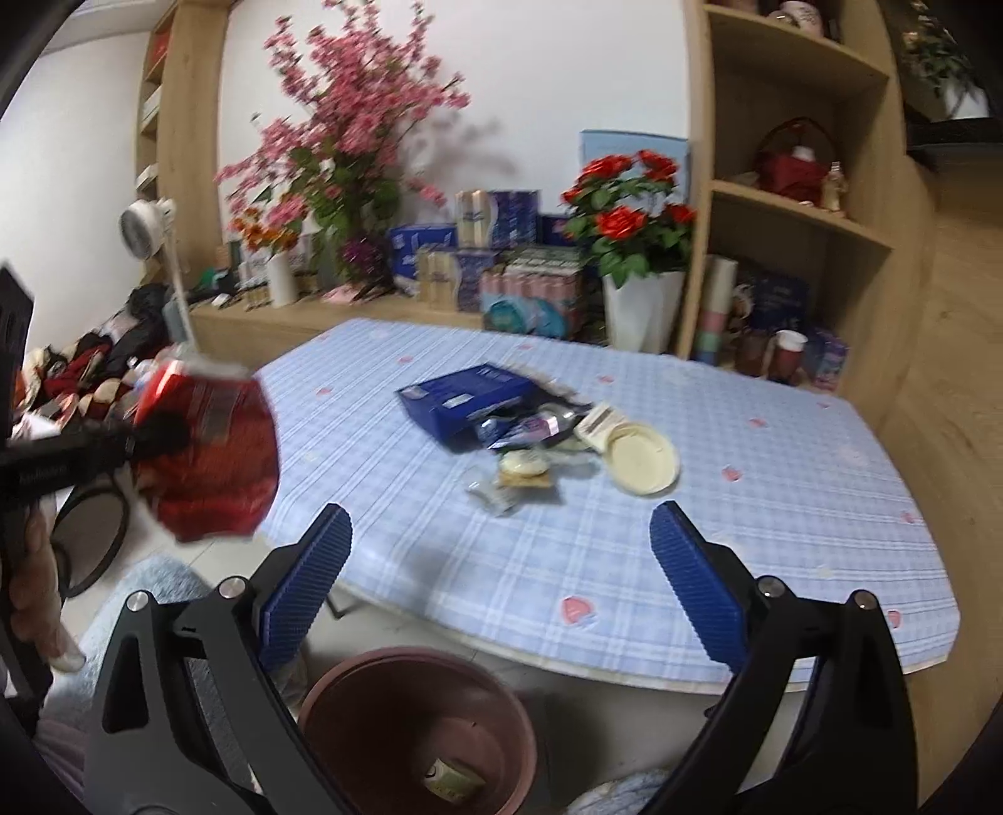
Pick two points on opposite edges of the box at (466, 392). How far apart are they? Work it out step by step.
True size: about 14.8 cm
Edge pixels: (412, 420), (509, 371)
Size in the image = sqrt((509 - 412)^2 + (420 - 371)^2) = 109 px
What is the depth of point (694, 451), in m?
0.457
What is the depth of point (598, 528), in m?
0.356
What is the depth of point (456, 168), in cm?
103.0
